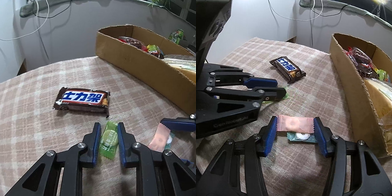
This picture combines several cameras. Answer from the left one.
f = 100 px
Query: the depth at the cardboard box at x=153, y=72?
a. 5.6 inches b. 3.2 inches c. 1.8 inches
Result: a.
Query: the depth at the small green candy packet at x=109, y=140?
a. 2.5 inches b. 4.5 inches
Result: b.
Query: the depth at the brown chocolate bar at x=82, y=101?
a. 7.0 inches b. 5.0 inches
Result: b.
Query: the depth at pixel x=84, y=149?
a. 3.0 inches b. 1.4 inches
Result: a.
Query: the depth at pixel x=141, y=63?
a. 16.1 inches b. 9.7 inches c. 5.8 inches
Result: c.
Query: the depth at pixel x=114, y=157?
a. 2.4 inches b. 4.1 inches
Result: b.
